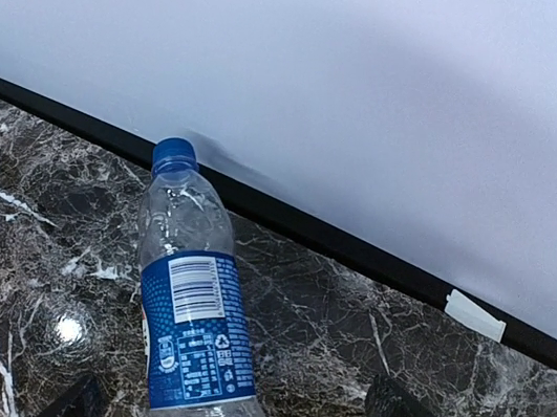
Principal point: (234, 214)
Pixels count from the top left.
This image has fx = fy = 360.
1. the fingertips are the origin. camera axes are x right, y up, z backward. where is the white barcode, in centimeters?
(-2.1, 2.2, -8.7)
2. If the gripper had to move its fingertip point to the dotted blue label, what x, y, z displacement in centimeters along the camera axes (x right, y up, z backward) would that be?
(-1.6, -1.8, -6.9)
